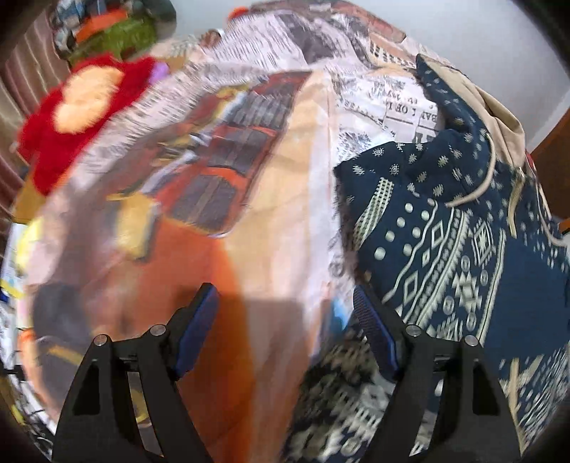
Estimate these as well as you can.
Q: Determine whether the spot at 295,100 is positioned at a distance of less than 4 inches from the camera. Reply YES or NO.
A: NO.
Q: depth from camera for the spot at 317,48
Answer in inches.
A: Seen from the camera, the spot at 317,48 lies at a depth of 10.6 inches.
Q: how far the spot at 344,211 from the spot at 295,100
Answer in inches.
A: The Euclidean distance from the spot at 344,211 to the spot at 295,100 measures 4.8 inches.
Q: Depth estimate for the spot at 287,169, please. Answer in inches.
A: Along the camera's viewing axis, the spot at 287,169 is 7.3 inches out.
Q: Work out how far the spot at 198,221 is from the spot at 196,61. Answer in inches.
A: A string stretched from the spot at 198,221 to the spot at 196,61 would measure 9.6 inches.
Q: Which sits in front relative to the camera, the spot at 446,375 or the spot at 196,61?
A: Of the spot at 446,375 and the spot at 196,61, the one in front from the camera's view is the spot at 446,375.
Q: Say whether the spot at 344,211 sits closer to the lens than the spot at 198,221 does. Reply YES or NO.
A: NO.
